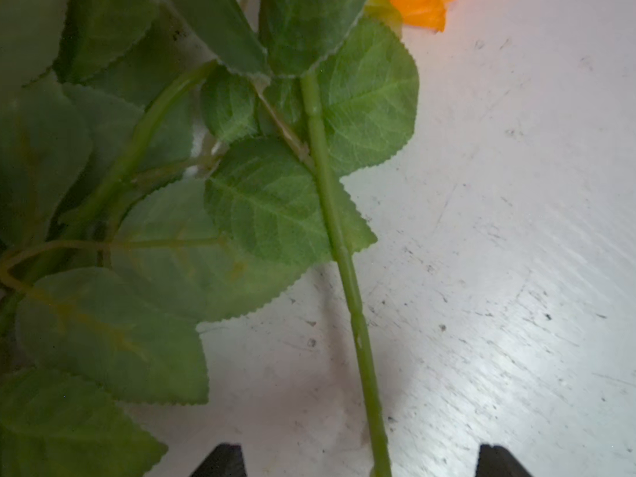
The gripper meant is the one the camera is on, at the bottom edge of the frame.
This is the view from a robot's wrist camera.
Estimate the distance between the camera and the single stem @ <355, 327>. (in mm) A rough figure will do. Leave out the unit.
126
